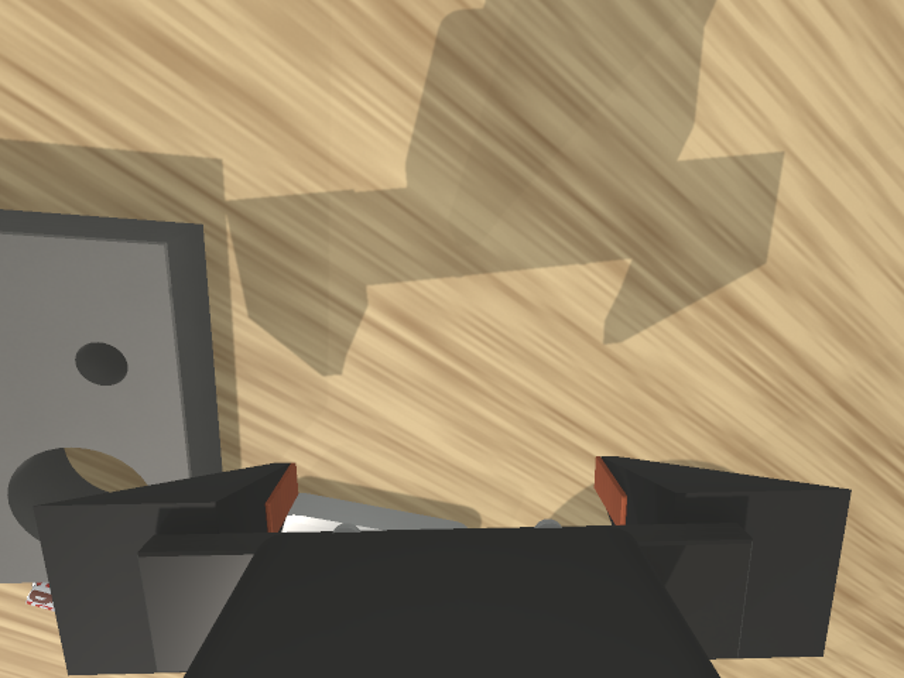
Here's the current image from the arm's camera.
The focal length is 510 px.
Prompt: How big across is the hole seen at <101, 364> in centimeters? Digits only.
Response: 1.2

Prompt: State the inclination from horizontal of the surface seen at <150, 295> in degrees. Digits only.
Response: 0

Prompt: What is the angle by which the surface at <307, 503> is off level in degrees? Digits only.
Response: 90

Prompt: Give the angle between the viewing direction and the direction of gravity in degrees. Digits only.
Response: 23

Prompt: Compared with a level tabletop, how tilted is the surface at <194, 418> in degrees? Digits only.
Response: 90

